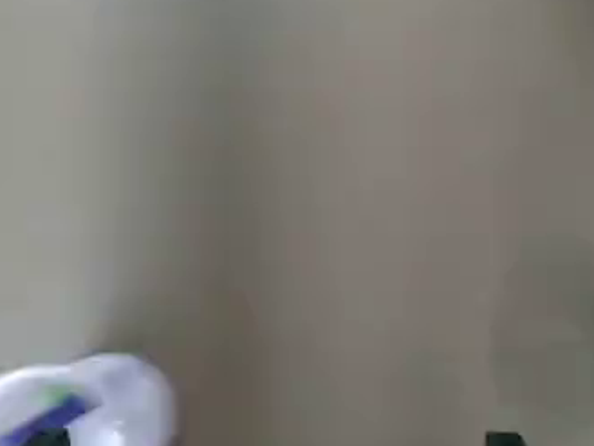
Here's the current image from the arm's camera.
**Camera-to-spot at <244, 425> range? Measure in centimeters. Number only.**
45.9

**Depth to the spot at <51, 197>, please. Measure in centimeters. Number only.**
48.4

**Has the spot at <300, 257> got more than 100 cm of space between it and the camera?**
Nope

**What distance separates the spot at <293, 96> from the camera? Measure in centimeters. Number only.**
46.7

